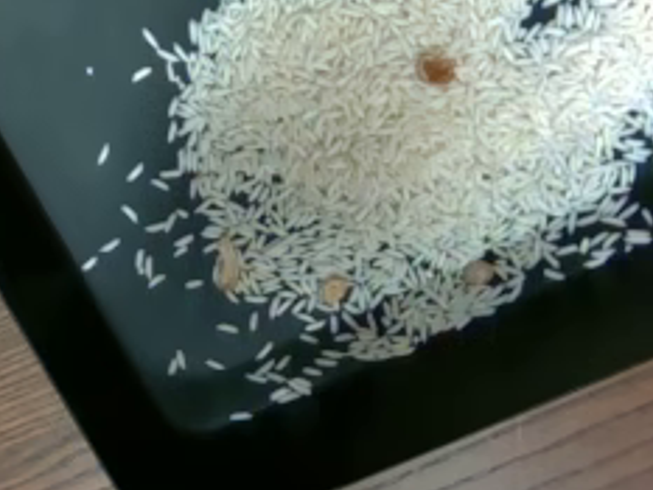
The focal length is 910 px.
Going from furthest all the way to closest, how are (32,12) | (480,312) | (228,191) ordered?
(480,312) > (228,191) > (32,12)

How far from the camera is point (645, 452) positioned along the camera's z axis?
316 mm

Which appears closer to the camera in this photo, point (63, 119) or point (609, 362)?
point (63, 119)

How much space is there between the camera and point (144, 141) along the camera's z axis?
262 millimetres

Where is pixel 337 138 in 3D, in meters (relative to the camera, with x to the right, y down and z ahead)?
(0.002, -0.031, 0.269)

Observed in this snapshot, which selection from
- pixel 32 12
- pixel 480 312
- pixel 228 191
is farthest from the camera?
pixel 480 312

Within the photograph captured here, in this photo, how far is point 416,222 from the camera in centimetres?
28.1

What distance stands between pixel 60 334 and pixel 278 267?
0.227ft

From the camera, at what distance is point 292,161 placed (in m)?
0.269

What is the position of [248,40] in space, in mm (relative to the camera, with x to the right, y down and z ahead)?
(-23, -58, 257)

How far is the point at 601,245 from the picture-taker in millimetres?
292

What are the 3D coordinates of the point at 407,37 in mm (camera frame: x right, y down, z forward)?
(21, -58, 263)

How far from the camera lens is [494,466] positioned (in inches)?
12.28

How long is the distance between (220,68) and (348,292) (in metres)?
0.079

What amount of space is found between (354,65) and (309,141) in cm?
2.5

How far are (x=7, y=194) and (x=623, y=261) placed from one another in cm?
18.5

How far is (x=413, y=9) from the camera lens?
26.1 centimetres

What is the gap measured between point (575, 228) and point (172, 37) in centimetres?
13.2

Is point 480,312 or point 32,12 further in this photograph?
point 480,312

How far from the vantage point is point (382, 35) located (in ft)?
0.859

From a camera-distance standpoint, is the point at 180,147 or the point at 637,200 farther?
the point at 637,200

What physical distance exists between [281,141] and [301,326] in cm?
5.9

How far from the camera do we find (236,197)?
27.1 centimetres
